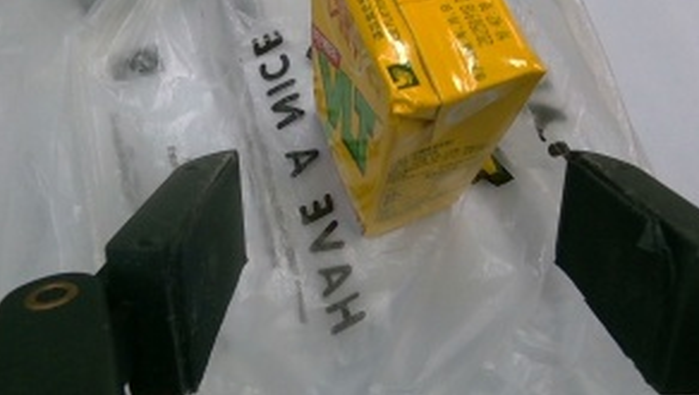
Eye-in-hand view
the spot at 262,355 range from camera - 19.4 cm
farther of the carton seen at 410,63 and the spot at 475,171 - the spot at 475,171
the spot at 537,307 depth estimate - 20.3 cm
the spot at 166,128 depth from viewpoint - 22.5 cm
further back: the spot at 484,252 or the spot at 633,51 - the spot at 633,51
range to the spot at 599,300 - 9.0 cm
